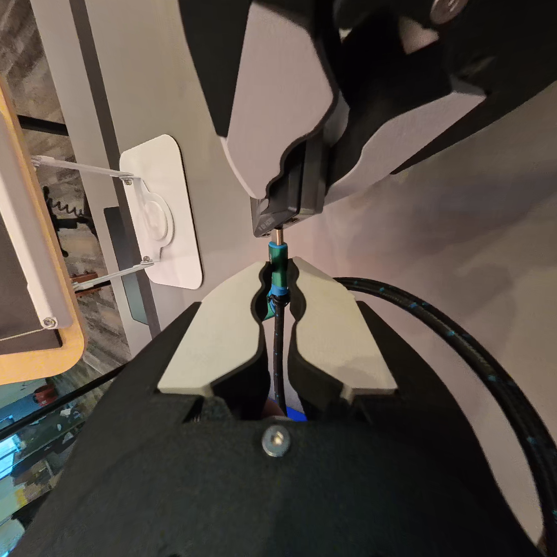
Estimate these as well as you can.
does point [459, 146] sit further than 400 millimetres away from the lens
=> nope
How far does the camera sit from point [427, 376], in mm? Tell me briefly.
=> Looking through the camera, point [427, 376] is about 66 millimetres away.
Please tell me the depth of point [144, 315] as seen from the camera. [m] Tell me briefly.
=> Seen from the camera, point [144, 315] lies at a depth of 0.524 metres.
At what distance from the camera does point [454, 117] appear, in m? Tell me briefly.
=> The camera sees point [454, 117] at a depth of 0.073 metres.
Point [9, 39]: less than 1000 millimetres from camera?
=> nope
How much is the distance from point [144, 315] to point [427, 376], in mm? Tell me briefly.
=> A straight line from point [144, 315] to point [427, 376] would be 575 millimetres long.
